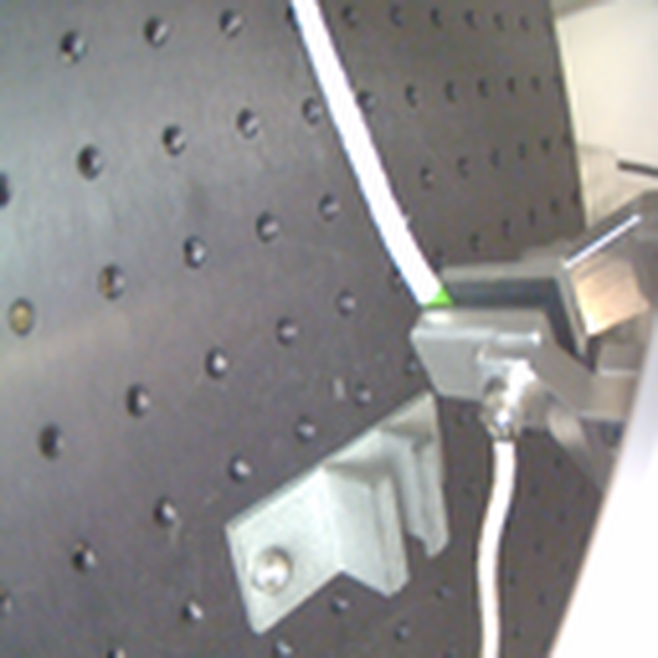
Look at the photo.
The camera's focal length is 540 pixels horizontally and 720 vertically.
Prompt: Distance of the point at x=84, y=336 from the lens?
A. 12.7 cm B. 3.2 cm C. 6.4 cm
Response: A.

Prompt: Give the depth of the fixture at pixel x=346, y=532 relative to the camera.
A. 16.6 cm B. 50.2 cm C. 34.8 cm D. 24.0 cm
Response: A.

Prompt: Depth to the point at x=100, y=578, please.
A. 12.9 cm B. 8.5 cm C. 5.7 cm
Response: A.

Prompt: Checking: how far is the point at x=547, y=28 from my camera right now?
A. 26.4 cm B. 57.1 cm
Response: A.

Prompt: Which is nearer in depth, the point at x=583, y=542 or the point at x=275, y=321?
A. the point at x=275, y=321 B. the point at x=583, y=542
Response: A.

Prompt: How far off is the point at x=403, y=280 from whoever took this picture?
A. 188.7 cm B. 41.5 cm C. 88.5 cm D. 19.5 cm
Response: D.

